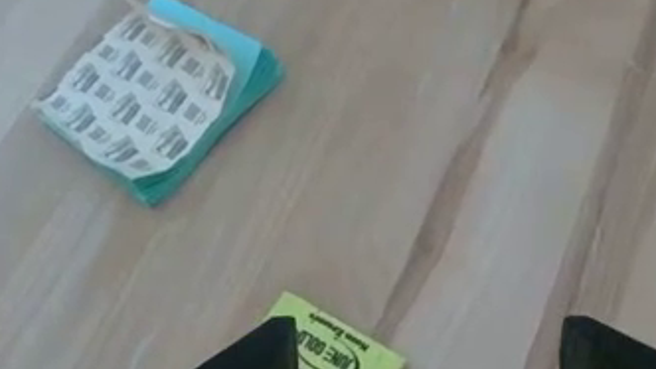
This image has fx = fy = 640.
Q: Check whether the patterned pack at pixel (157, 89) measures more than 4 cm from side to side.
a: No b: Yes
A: b
